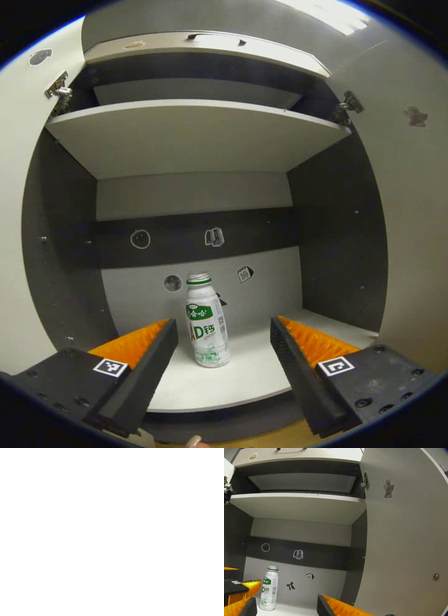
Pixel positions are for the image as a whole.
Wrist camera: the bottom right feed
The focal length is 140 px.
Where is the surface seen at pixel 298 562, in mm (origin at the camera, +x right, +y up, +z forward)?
(-156, -147, 532)

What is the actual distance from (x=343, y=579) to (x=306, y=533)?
28.2 centimetres

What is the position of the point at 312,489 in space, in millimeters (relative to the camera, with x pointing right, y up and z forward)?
(-104, 238, 615)

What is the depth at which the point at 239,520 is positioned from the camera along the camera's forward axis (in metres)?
0.434

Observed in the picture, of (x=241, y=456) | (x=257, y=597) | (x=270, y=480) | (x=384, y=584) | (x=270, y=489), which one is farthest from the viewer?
(x=270, y=489)

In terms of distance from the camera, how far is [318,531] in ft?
1.888

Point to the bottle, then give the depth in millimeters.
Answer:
(269, 588), 358 millimeters

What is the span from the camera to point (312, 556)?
0.547m

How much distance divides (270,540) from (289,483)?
31.7 cm

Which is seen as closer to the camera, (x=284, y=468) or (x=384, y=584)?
(x=384, y=584)

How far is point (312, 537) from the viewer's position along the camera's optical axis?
56.5 cm

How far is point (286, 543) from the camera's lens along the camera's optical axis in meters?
0.541

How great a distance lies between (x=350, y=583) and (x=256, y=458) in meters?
0.635

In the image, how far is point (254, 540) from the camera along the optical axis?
1.706 feet

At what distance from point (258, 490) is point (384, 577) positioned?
691mm

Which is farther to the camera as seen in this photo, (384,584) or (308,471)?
(308,471)

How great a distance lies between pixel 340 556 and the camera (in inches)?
22.25

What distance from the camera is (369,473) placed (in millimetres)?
310

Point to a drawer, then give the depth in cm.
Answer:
[300, 454], 37.2 cm
